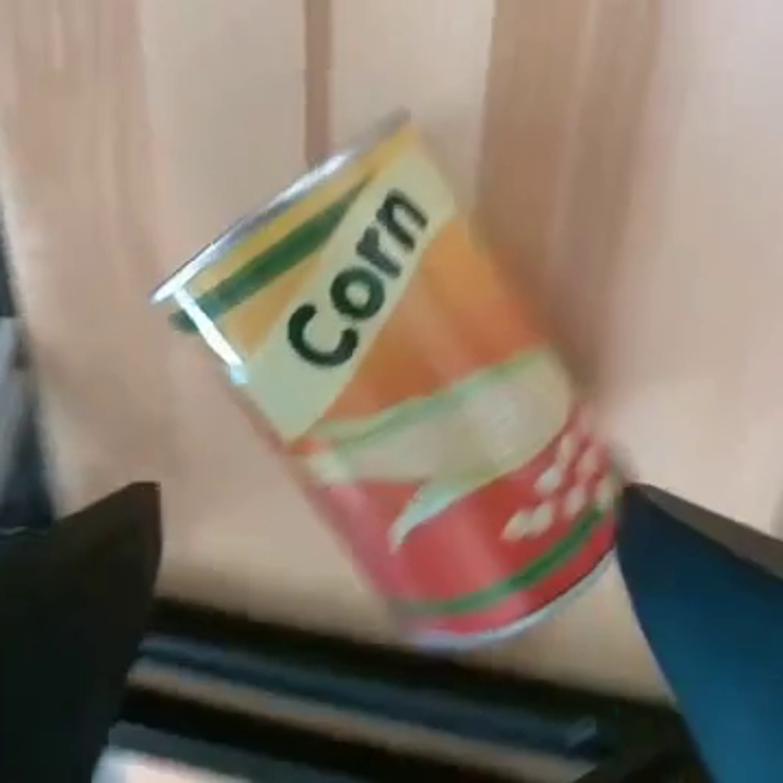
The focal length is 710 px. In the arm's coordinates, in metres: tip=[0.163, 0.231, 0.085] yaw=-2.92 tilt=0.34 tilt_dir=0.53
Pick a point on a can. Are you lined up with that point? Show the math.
Can: pixel (353, 307)
Where the gripper would land: (428, 436)
Offset right in the picture ~ -0.015 m
Offset up in the picture ~ 0.023 m
Picture right, in the arm's axes = (cos(yaw), sin(yaw)) = (cos(-2.92), sin(-2.92)) = (-0.976, -0.220)
Picture up, in the arm's axes = (-sin(yaw), cos(yaw)) = (0.220, -0.976)
Move = offset right * picture right + offset up * picture up = -0.015 * (-0.976, -0.220) + 0.023 * (0.220, -0.976) = (0.020, -0.019) m
New position = tip + move = (0.163, 0.231) + (0.020, -0.019) = (0.183, 0.212) m
Length of the move = sqrt(0.020**2 + (-0.019)**2) = 0.028 m
Lined up (within 0.02 m)? 0.028 >= 0.02, so no
